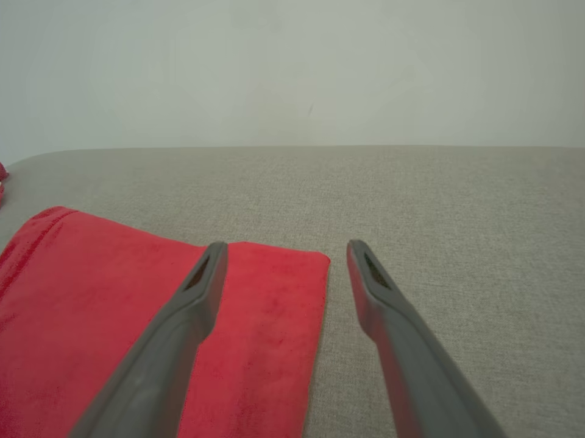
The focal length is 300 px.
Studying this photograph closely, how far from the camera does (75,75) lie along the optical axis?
65.8 cm

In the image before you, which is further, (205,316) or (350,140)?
(350,140)

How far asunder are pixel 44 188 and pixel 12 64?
0.529m

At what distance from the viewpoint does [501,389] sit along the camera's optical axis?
14.3cm

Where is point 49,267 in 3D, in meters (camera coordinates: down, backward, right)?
(0.032, -0.193, -0.160)

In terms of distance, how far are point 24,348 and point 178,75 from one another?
57.7 centimetres

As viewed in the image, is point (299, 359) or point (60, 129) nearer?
point (299, 359)

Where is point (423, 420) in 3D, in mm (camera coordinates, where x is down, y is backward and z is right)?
(38, -52, 25)

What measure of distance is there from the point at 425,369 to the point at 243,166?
0.342m

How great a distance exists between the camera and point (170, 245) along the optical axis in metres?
0.221

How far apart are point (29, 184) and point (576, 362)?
1.973 ft

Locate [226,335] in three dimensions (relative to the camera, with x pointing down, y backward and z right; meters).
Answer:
(0.065, -0.162, -0.037)

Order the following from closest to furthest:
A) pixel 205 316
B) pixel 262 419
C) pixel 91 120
pixel 205 316, pixel 262 419, pixel 91 120

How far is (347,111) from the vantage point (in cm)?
56.6

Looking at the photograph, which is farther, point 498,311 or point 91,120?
point 91,120

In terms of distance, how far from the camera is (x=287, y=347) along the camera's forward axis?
15.8 cm

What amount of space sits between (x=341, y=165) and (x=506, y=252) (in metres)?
0.192

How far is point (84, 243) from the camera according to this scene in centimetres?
20.9

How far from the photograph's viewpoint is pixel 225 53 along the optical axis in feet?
1.843

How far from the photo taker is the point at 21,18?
0.616 m

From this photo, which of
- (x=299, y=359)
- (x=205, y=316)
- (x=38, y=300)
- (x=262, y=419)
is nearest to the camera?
(x=205, y=316)

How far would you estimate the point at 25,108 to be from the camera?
0.739 m

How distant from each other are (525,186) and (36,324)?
1.306ft
